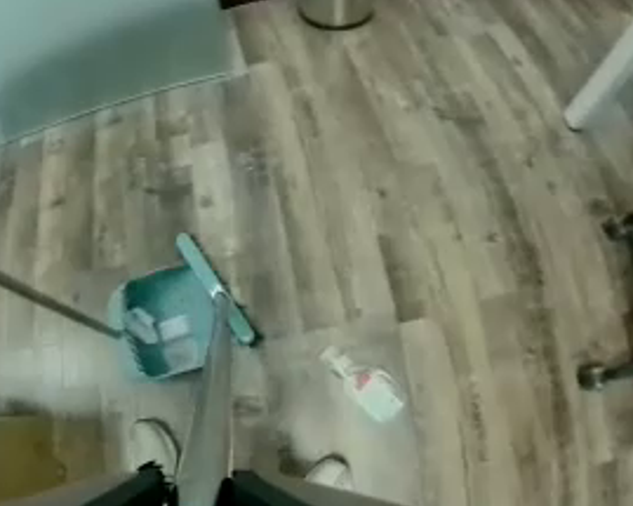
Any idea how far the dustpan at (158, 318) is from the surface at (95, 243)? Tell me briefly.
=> Somewhere around 11.3 in.
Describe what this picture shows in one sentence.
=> Someone is sweeping a wood-look floor with a broom and a dustpan that has some litter in it, while another piece of litter lies nearby.
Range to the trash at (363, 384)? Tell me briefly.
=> Looks like 28.0 in.
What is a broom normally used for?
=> It is used for sweeping dirt and litter off floors.
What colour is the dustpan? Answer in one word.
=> Teal
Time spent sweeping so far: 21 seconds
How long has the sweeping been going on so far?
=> 21 seconds
